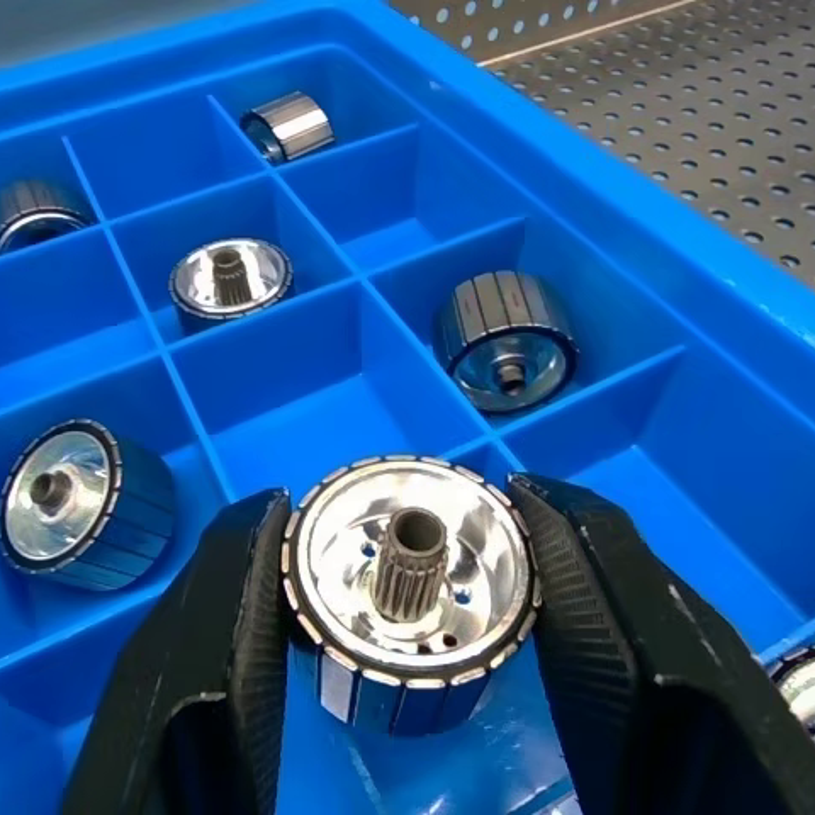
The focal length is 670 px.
- camera range to the metal roller: 8.9 centimetres
- grip width for the metal roller: 3.3 centimetres
